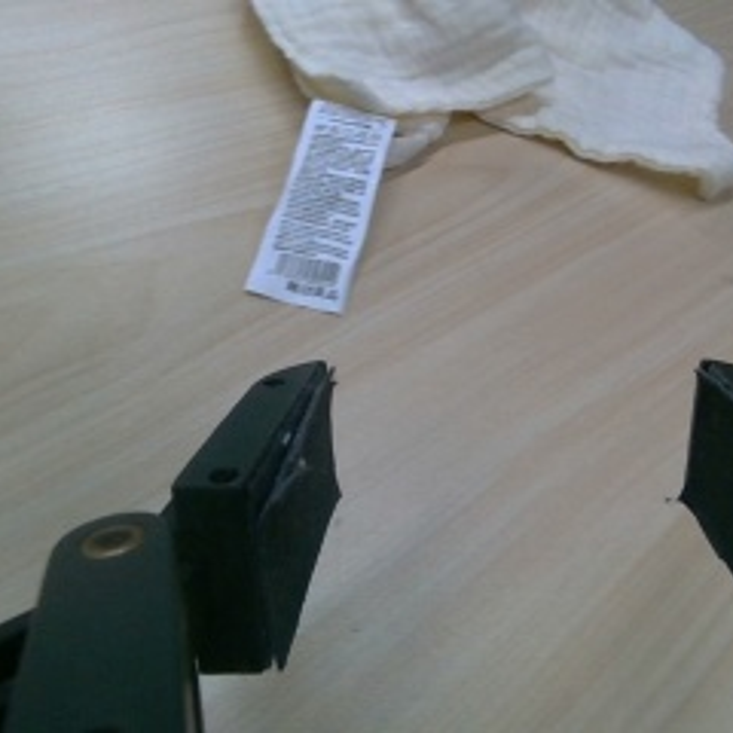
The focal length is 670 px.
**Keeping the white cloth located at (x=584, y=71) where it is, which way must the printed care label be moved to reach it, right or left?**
Right

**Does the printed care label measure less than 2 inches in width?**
Yep

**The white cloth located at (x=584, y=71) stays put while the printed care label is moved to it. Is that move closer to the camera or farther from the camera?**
Farther

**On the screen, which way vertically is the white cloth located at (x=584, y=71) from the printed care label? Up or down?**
Up

